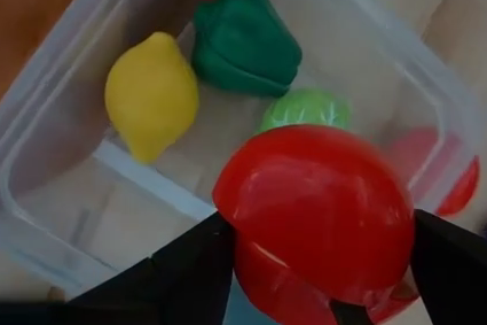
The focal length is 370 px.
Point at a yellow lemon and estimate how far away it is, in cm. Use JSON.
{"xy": [150, 97], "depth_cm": 16.7}
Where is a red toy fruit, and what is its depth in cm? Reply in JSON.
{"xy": [314, 225], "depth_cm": 8.1}
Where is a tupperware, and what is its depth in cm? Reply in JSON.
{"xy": [12, 201], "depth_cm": 15.0}
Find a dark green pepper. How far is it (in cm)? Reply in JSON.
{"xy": [245, 40], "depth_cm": 16.9}
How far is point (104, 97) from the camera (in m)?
0.186
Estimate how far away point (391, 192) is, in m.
0.083
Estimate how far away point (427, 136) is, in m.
0.194
